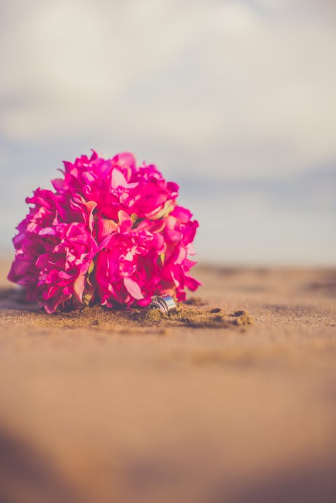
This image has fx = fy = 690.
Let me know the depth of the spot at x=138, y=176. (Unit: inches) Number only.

29.5

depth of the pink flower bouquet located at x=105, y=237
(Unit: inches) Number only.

27.4

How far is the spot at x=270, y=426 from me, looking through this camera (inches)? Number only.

17.3

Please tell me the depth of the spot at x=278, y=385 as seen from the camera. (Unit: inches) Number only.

18.6

